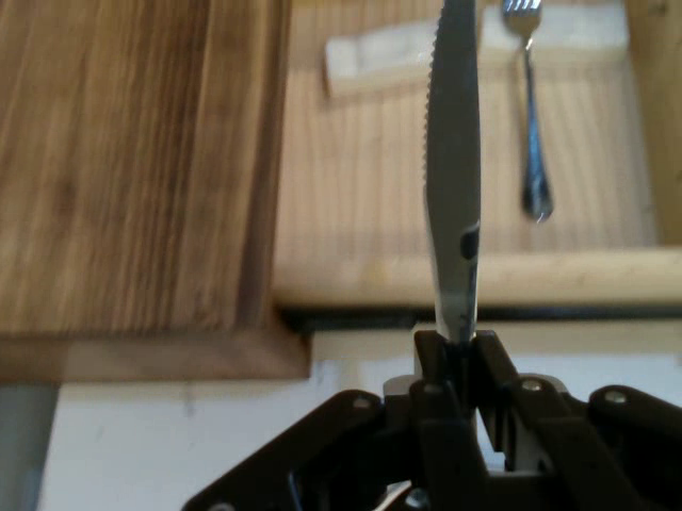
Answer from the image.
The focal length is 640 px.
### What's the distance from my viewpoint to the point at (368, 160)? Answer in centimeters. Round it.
49

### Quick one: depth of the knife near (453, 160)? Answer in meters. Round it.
0.15

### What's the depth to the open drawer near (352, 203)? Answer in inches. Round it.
19

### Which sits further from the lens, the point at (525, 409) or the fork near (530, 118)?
fork near (530, 118)

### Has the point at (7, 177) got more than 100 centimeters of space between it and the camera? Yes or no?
no

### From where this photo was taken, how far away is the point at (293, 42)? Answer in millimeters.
535

